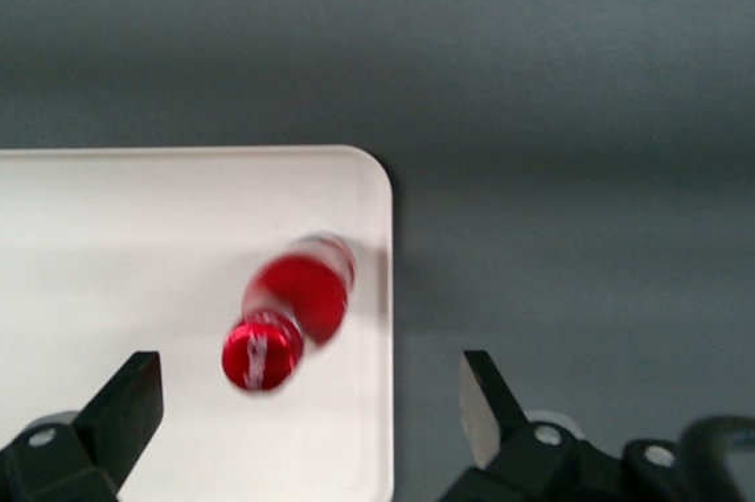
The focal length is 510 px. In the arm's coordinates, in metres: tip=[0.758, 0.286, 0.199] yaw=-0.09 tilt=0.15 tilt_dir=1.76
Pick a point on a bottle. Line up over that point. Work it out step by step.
Bottle: pixel (298, 293)
Spot straight below the gripper: (324, 306)
Error right in the image ≈ -0.011 m
Error up in the image ≈ 0.007 m
Image right, in the arm's axes = (cos(yaw), sin(yaw)) = (cos(-0.09), sin(-0.09)) = (0.996, -0.090)
Image up, in the arm's axes = (-sin(yaw), cos(yaw)) = (0.090, 0.996)
Move = error right * image right + error up * image up = -0.011 * (0.996, -0.090) + 0.007 * (0.090, 0.996) = (-0.010, 0.008) m
Target = tip + move = (0.758, 0.286) + (-0.010, 0.008) = (0.748, 0.294) m
Length of the move = sqrt((-0.010)^2 + 0.008^2) = 0.013 m
Lined up before the move (within 0.02 m)? 0.013 < 0.02, so yes
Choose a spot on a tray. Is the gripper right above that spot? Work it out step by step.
Tray: pixel (60, 263)
Spot straight below the gripper: (324, 306)
Error right in the image ≈ -0.203 m
Error up in the image ≈ 0.004 m
Image right, in the arm's axes = (cos(yaw), sin(yaw)) = (cos(-0.09), sin(-0.09)) = (0.996, -0.090)
Image up, in the arm's axes = (-sin(yaw), cos(yaw)) = (0.090, 0.996)
Move = error right * image right + error up * image up = -0.203 * (0.996, -0.090) + 0.004 * (0.090, 0.996) = (-0.202, 0.022) m
Target = tip + move = (0.758, 0.286) + (-0.202, 0.022) = (0.556, 0.308) m
Length of the move = sqrt((-0.202)^2 + 0.022^2) = 0.203 m
Lined up (within 0.02 m)? 0.203 >= 0.02, so no
